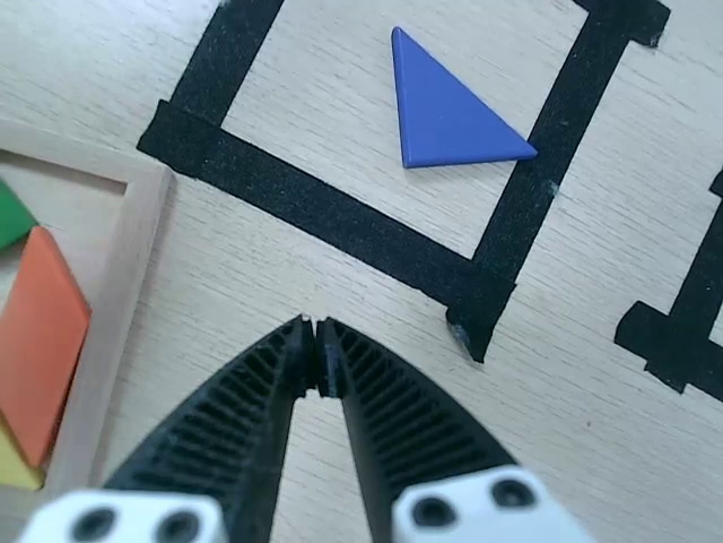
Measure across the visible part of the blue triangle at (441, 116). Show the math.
Real span ≈ 3.3 cm
Edge pixels: (402, 161), (467, 88)
Apparent span = √((467 − 402)² + (161 − 88)²) = 98 px
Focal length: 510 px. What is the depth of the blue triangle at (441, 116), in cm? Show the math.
Depth = focal length × real span / apparent span = 510 × 3.3 / 98 = 17.2 cm
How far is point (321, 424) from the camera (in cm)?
18.0
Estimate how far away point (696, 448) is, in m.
0.195
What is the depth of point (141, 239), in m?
0.173
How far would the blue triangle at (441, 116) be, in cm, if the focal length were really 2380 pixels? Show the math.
Depth = focal length × real span / apparent span = 2380 × 3.3 / 98 = 80.1 cm
